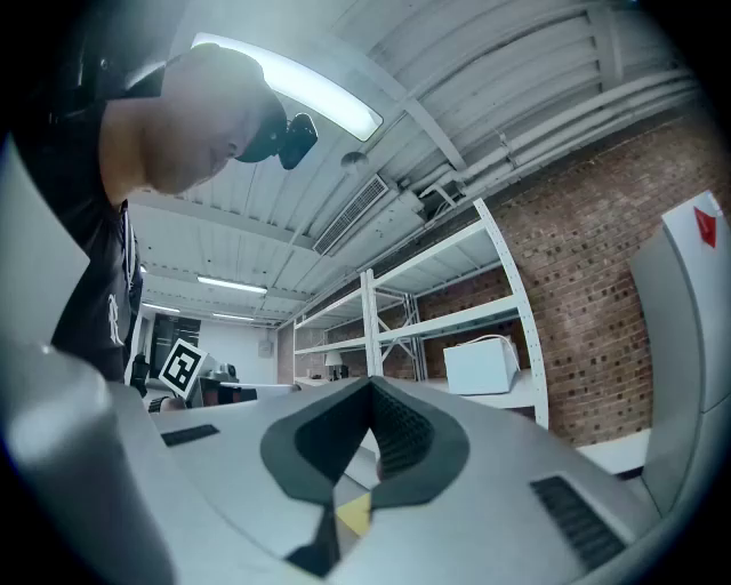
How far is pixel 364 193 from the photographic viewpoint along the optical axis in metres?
1.477

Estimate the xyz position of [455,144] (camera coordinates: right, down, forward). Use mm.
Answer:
(787, -1360, 1193)

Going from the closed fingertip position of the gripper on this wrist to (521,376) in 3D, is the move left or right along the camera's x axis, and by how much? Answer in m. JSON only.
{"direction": "right", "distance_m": 0.915}

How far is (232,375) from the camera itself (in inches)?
8.27

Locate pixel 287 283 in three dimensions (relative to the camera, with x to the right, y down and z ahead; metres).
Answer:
(-1.797, -0.189, 3.554)

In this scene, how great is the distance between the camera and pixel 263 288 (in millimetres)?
2806

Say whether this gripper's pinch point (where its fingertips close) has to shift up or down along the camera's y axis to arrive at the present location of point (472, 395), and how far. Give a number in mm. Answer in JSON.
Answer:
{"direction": "down", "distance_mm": 454}

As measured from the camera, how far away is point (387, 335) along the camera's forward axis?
3.830 ft

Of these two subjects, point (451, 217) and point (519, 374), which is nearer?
point (519, 374)

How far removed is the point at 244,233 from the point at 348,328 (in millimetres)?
2017

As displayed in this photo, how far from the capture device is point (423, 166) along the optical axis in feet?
4.737

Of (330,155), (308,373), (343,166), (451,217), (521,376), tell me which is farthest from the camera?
(308,373)

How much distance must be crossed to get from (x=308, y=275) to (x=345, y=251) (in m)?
1.477

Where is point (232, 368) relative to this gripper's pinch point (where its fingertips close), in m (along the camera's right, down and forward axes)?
(-0.215, 0.070, 0.116)

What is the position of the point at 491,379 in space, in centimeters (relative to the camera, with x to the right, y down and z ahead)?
(56.1, 40.1, 64.2)

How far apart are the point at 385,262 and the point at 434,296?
2.996 ft

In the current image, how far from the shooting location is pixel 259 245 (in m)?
2.256

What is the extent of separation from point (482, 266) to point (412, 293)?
711 millimetres

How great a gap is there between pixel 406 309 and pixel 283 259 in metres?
2.091

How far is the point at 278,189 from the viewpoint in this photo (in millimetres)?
1513

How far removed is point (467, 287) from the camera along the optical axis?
1415 mm

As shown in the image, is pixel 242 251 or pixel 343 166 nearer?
pixel 343 166

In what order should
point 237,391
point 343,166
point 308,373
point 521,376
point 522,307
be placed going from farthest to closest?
point 308,373 → point 343,166 → point 521,376 → point 522,307 → point 237,391

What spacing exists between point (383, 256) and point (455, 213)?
39.39 inches

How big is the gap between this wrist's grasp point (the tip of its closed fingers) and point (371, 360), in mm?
1220

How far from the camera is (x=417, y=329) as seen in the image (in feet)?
3.234

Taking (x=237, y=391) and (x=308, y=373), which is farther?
(x=308, y=373)
